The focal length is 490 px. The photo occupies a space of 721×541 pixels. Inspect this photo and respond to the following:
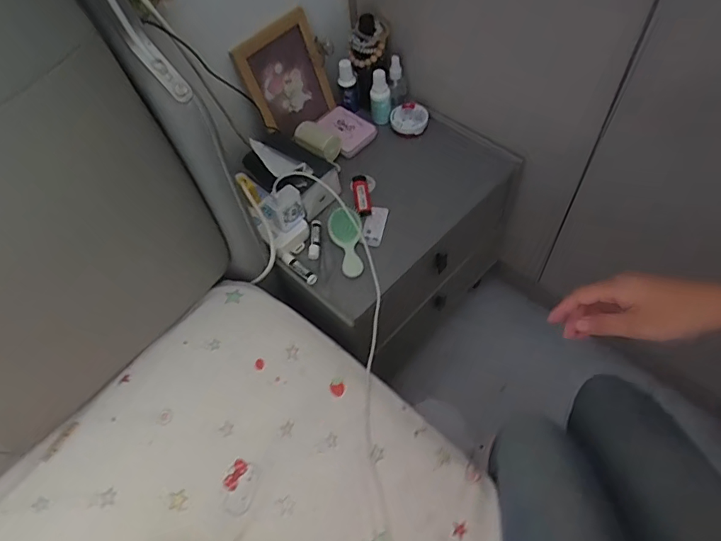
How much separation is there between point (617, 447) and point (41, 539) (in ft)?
2.194

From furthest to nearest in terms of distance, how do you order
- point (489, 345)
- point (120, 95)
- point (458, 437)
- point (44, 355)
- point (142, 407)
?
point (489, 345) > point (458, 437) > point (142, 407) > point (44, 355) > point (120, 95)

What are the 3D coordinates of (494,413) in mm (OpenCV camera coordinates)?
(329, 352, 1202)

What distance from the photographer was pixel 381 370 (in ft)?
3.988

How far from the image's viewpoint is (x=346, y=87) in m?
0.897

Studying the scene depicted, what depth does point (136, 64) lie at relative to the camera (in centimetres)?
46.8

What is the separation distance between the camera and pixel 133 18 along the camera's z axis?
454mm

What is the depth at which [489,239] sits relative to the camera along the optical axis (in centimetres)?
86.3

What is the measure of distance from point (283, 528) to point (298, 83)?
2.269 ft

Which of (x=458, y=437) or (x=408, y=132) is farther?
(x=458, y=437)

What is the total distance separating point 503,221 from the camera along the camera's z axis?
0.816 meters

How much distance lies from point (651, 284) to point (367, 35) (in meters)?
0.623

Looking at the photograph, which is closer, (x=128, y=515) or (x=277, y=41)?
(x=128, y=515)

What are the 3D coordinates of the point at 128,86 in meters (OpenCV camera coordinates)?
(-0.224, -0.178, 0.474)

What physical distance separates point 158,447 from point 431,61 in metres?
0.723

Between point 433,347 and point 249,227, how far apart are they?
0.651m

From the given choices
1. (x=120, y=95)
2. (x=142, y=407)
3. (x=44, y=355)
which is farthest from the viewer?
(x=142, y=407)

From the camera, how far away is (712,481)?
0.522 m

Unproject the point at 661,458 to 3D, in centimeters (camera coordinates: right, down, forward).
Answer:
(34.1, 21.3, 55.4)

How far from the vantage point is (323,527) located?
54.6 centimetres

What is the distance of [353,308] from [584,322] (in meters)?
0.348

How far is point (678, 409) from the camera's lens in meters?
0.991

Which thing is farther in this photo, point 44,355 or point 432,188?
point 432,188
